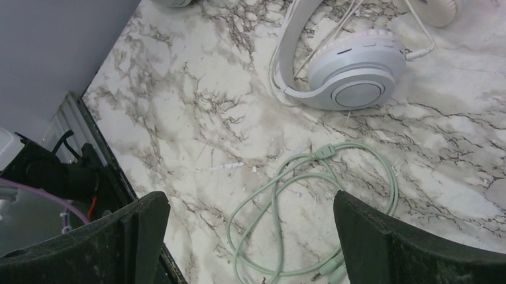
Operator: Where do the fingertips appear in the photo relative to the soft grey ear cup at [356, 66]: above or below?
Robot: Below.
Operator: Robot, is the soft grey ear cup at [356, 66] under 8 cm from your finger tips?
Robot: No.
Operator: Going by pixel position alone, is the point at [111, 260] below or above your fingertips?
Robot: Below.
